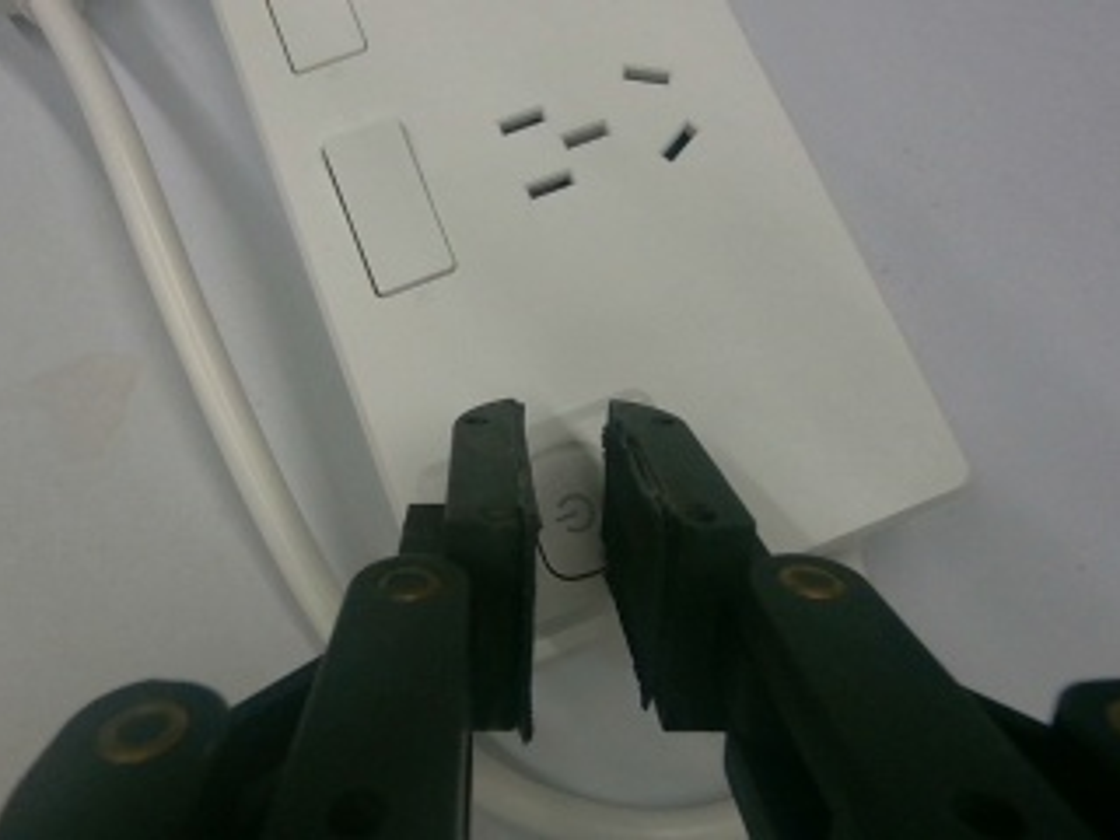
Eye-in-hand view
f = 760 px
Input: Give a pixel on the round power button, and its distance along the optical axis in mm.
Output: (568, 512), 95 millimetres
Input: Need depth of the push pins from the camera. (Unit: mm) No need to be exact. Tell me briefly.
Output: I can't find the push pins in this picture.
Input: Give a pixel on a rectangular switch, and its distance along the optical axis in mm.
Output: (386, 208), 125 millimetres
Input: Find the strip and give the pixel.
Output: (596, 243)
